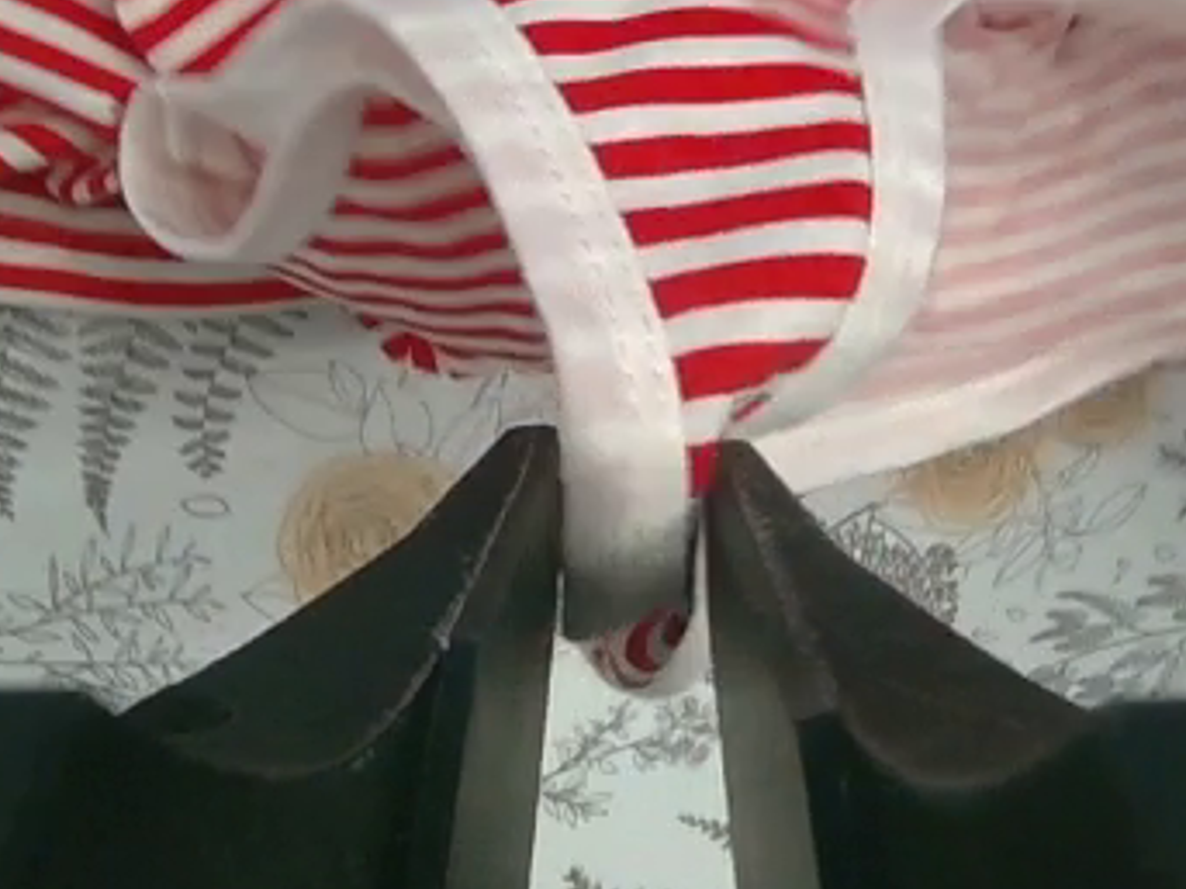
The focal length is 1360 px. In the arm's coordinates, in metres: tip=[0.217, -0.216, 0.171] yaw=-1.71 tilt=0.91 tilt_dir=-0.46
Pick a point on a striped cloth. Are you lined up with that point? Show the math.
Striped cloth: pixel (831, 29)
Going straight down, the gripper lands at: (627, 467)
Gap right in the picture ≈ 0.037 m
Gap up in the picture ≈ 0.054 m
Picture right, in the arm's axes = (cos(yaw), sin(yaw)) = (cos(-1.71), sin(-1.71)) = (-0.139, -0.990)
Picture up, in the arm's axes = (-sin(yaw), cos(yaw)) = (0.990, -0.139)
Move = gap right · picture right + gap up · picture up = 0.037 · (-0.139, -0.990) + 0.054 · (0.990, -0.139) = (0.048, -0.044) m
Target = tip + move = (0.217, -0.216) + (0.048, -0.044) = (0.265, -0.260) m
Distance to move = √(0.048² + (-0.044)²) = 0.065 m
Lined up (within 0.02 m)? 0.065 ≥ 0.02, so no
